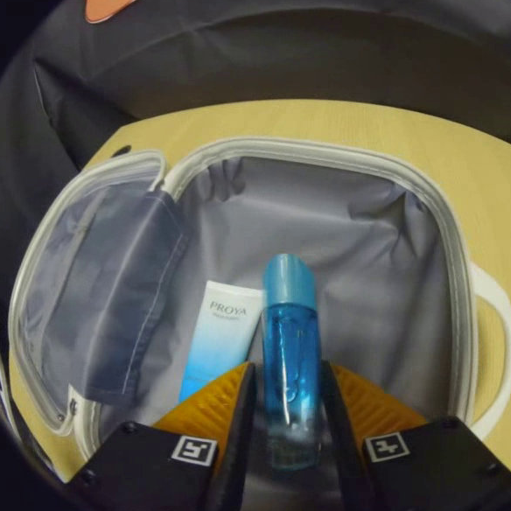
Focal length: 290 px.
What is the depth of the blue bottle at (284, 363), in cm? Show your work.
Real size ~ 2.9 cm
Edges: (262, 363), (321, 363)
Apparent size = 321 - 262 = 59 px
Distance = focal length * real size / apparent size = 290 * 2.9 / 59 = 14.3 cm
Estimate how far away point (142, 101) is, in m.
0.40
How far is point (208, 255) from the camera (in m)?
0.24
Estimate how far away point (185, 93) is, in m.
0.42
